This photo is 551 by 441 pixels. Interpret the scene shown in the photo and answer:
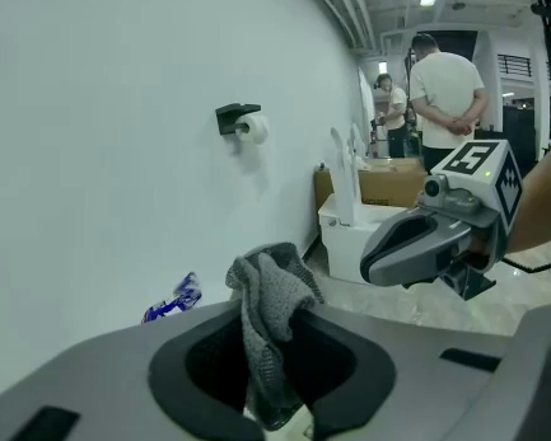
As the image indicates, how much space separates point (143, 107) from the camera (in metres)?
0.413

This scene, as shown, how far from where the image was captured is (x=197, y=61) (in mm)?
519

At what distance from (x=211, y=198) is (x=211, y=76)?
0.466 meters

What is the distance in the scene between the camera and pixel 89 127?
0.310 metres

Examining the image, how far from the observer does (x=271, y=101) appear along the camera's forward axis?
35.68 inches

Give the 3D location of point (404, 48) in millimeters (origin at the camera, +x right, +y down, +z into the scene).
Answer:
(2693, -3411, 2651)

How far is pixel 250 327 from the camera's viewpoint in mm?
90

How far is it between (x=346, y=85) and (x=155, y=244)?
9.773 feet

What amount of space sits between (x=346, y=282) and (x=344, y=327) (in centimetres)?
127.5

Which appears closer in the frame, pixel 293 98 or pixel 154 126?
pixel 154 126

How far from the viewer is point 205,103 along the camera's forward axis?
1.924 feet

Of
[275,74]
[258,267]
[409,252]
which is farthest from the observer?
[275,74]

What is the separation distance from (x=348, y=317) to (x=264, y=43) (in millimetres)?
1226

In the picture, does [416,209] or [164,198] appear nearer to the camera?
[416,209]

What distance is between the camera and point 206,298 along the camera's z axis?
42.6 cm

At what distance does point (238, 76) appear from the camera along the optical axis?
691 mm

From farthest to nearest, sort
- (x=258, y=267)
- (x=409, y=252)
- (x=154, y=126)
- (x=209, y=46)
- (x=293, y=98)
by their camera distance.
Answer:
(x=293, y=98), (x=209, y=46), (x=154, y=126), (x=409, y=252), (x=258, y=267)

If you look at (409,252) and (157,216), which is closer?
(409,252)

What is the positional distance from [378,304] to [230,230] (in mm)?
926

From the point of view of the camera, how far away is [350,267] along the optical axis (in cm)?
116.9

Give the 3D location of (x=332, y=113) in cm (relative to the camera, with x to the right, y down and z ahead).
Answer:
(59.9, -108.4, 176.4)

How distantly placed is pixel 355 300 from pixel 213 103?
4.069ft

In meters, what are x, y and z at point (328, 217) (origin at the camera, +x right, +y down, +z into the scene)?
(0.306, -0.013, 1.085)
